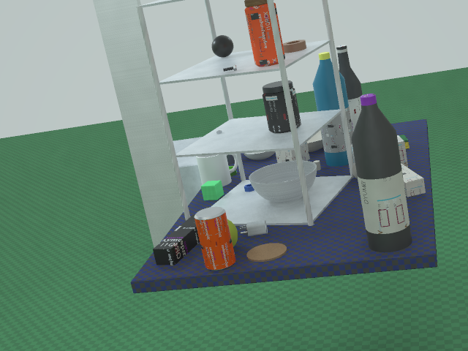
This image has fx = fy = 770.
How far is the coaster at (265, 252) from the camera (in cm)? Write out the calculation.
Real size ≈ 8.6 cm
Edge pixels: (246, 255), (286, 249)
Apparent size = √((286 - 246)² + (255 - 249)²) = 40 px
Depth = focal length · real size / apparent size = 770 · 8.6 / 40 = 165.6 cm
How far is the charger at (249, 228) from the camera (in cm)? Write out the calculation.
Real size ≈ 6.1 cm
Edge pixels: (240, 230), (266, 226)
Apparent size = √((266 - 240)² + (230 - 226)²) = 26 px
Depth = focal length · real size / apparent size = 770 · 6.1 / 26 = 180.7 cm
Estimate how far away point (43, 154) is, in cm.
608.3
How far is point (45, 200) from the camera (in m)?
4.773
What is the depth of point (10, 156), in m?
6.255
